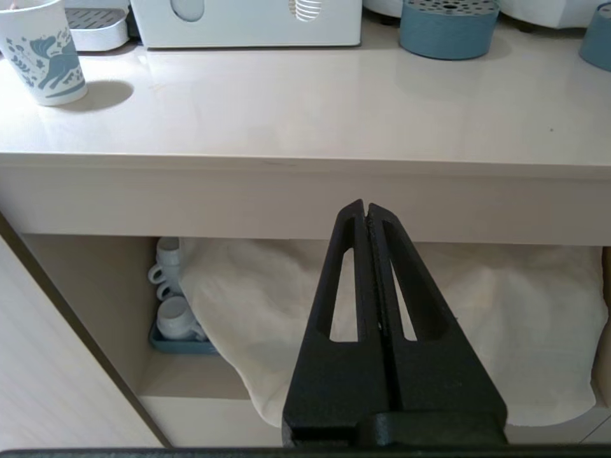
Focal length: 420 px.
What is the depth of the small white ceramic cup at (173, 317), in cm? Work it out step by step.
Actual size ≈ 7.7 cm
Endpoints: (164, 301), (186, 339)
Apparent size = √((186 − 164)² + (339 − 301)²) = 44 px
Depth = focal length × actual size ÷ apparent size = 420 × 7.7 ÷ 44 = 73.5 cm
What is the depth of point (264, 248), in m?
0.67
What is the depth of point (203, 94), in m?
0.43
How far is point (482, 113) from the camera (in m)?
0.41
